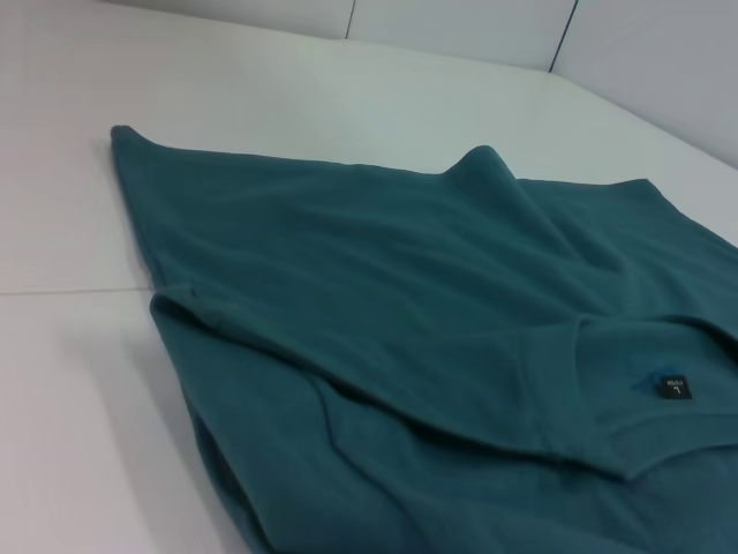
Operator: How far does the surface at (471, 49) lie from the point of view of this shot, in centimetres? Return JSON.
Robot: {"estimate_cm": 105.9}
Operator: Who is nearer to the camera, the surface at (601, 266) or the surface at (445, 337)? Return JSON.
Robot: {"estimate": "surface at (445, 337)"}
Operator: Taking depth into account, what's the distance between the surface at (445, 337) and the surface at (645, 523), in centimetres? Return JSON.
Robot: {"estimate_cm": 12.7}
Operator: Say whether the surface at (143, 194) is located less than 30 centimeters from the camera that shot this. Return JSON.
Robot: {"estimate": false}
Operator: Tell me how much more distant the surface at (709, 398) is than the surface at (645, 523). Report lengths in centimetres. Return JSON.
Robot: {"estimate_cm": 8.7}
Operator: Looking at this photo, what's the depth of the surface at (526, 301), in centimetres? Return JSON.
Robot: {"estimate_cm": 41.6}
